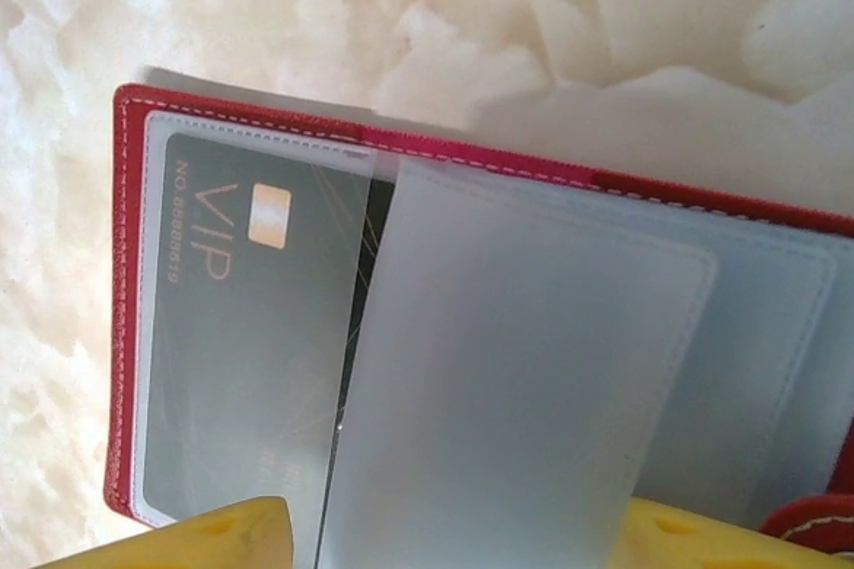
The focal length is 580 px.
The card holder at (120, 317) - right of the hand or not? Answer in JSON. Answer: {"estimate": false}
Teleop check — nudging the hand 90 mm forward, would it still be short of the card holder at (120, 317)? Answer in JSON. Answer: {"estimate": false}
